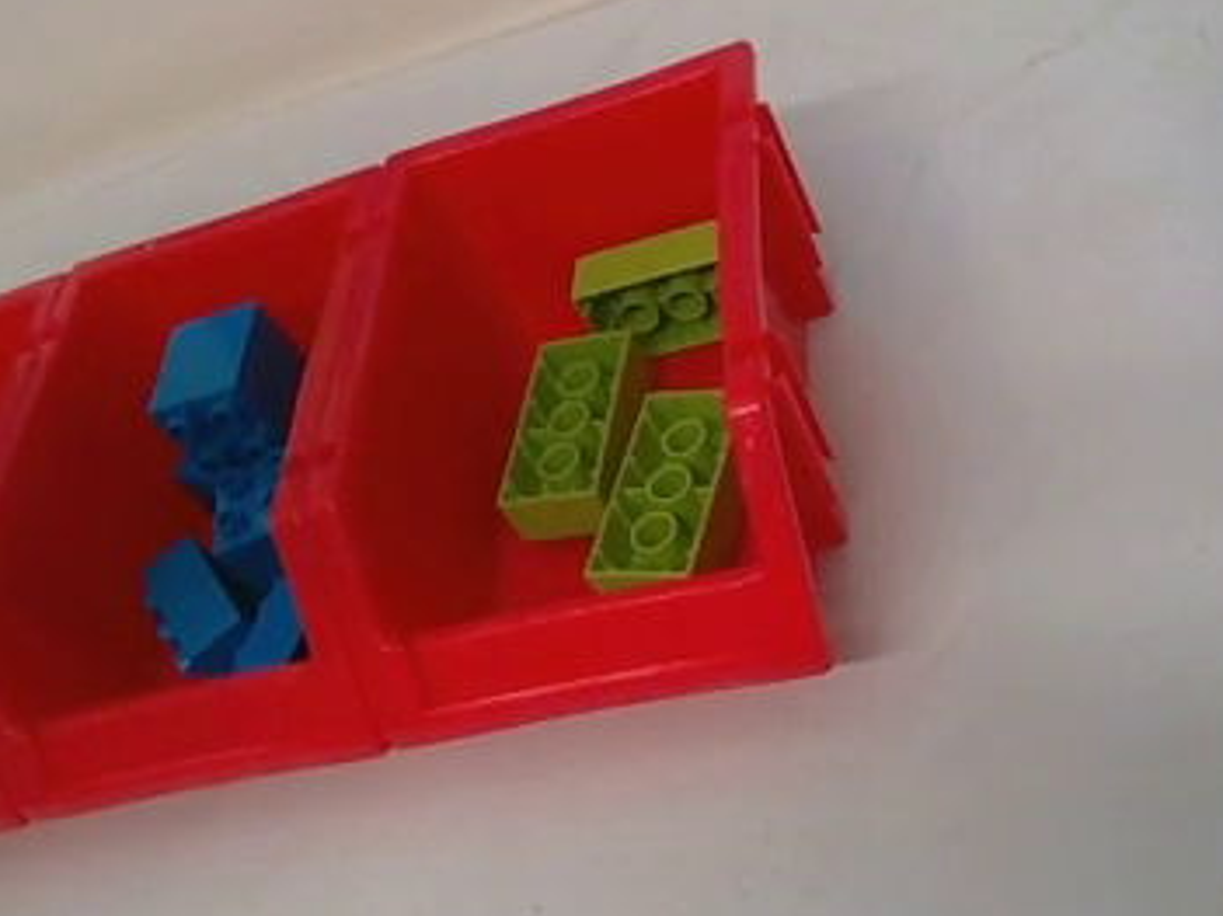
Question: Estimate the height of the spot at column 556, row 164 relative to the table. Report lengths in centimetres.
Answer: 6.6

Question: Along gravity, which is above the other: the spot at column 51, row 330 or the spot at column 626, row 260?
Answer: spot at column 51, row 330

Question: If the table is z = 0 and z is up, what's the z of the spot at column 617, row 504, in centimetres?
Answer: 2.5

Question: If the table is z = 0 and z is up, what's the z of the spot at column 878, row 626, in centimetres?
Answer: 0.0

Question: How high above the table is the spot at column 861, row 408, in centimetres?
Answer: 0.0

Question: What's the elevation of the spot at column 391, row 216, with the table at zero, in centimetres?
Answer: 7.9

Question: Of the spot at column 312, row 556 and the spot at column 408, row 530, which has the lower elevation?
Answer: spot at column 408, row 530

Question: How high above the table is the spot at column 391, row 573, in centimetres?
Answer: 5.4

